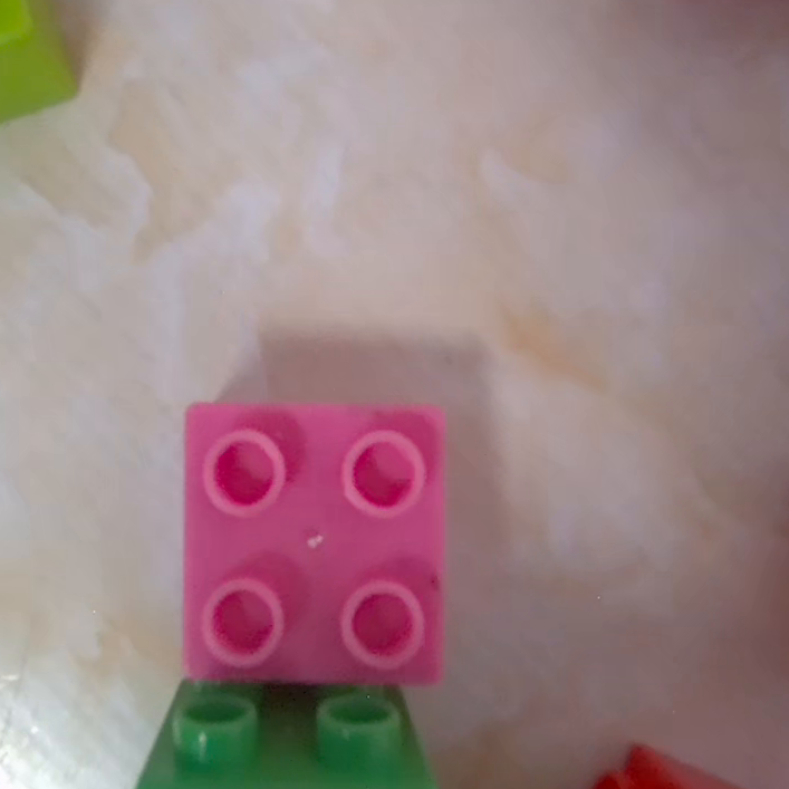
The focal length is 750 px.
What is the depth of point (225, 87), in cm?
11.1
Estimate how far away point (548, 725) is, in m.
0.109
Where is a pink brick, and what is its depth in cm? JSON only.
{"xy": [311, 484], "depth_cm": 8.9}
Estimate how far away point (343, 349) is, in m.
0.110
